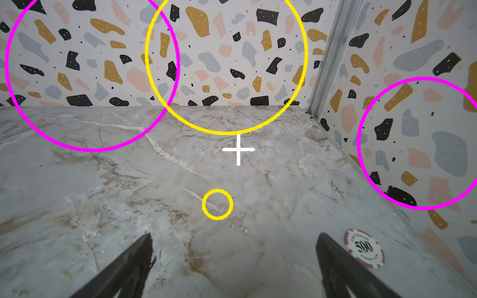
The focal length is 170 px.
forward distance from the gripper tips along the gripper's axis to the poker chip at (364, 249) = 6.1cm.
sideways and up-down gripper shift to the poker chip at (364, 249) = Right by 15.3cm, down by 10.0cm.
